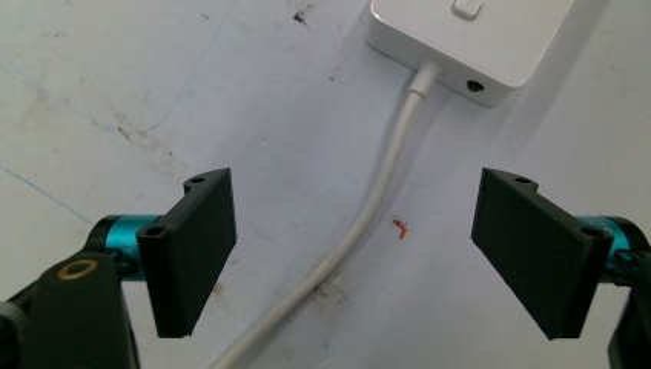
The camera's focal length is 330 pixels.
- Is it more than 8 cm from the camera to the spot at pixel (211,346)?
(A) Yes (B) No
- A
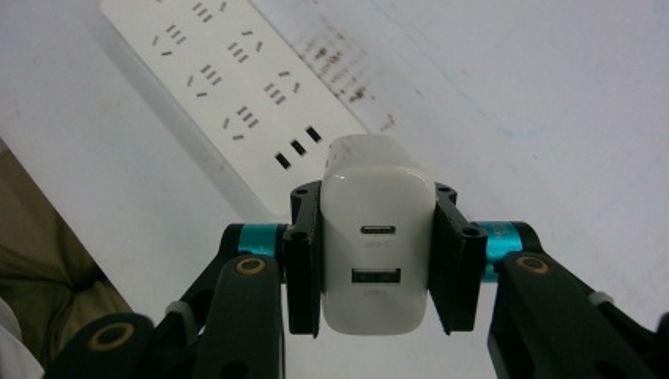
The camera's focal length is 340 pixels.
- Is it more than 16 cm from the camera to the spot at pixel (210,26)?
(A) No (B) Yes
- B
